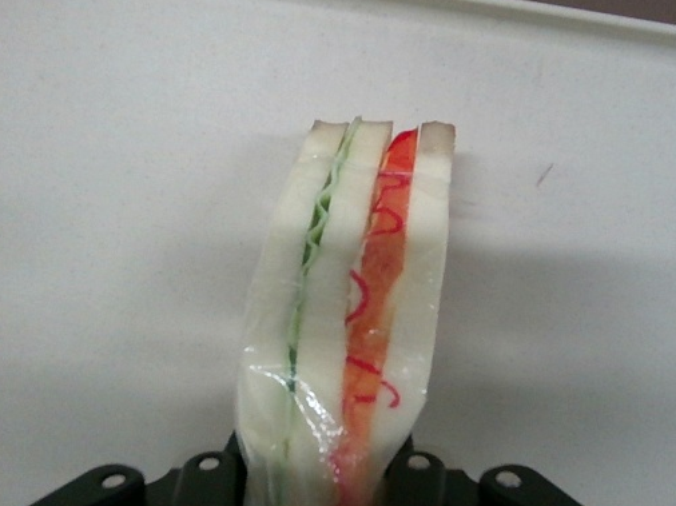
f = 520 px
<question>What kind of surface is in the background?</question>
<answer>It is a plain, pale surface with a few small marks and soft shadows.</answer>
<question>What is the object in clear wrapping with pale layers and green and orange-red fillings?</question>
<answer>It is a wrapped sandwich.</answer>
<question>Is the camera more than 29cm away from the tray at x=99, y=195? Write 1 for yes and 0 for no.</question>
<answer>0</answer>
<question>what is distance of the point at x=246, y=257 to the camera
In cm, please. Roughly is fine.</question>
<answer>Along the camera's viewing axis, the point at x=246, y=257 is 20cm out.</answer>
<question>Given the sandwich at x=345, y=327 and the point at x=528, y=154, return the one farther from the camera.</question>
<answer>Of the sandwich at x=345, y=327 and the point at x=528, y=154, the one farther from the camera is the point at x=528, y=154.</answer>
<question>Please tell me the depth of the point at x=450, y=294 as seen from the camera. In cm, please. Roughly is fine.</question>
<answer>From the look of it, the point at x=450, y=294 is 20cm from the camera.</answer>
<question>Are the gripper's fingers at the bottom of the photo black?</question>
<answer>Yes, they are black.</answer>
